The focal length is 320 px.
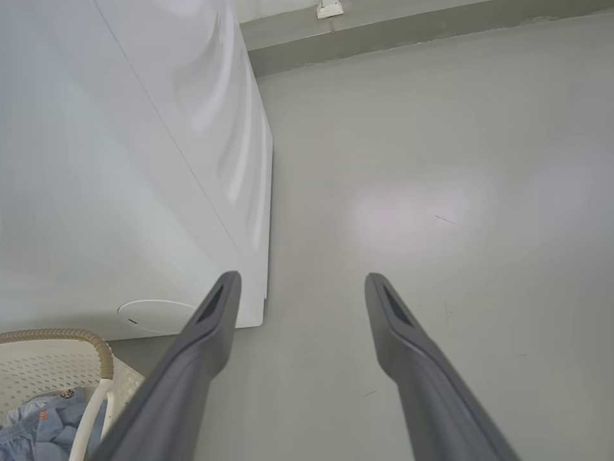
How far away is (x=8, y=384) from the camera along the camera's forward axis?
1.240ft

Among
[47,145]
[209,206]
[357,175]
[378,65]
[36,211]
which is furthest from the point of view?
[378,65]

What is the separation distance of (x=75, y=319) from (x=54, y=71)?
0.34m

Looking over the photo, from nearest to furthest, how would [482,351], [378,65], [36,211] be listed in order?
[36,211]
[482,351]
[378,65]

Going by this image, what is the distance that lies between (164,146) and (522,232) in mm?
464

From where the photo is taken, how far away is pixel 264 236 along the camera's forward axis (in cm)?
48.1

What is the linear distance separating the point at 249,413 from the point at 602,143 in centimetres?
67.8

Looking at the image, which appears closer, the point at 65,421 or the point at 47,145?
the point at 47,145

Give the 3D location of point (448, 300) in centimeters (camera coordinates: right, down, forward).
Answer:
(17.9, 8.9, 39.7)

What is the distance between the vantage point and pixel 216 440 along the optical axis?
34.7 cm

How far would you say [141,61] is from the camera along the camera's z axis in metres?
0.20

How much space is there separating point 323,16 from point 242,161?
636 mm

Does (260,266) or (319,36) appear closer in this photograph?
(260,266)

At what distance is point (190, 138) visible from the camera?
270 mm

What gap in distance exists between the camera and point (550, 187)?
475mm

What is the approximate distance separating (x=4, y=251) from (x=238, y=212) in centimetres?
22.4

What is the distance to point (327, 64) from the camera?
2.713 feet

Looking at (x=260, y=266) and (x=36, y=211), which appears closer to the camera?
(x=36, y=211)

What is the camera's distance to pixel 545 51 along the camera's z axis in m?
0.69

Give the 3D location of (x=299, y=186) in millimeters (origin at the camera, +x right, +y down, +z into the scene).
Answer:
(-14, -82, 584)

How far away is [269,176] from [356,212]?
181 mm

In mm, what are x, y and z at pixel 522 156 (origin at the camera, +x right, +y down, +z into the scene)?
(363, -124, 524)

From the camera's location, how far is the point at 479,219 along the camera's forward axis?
0.46 metres
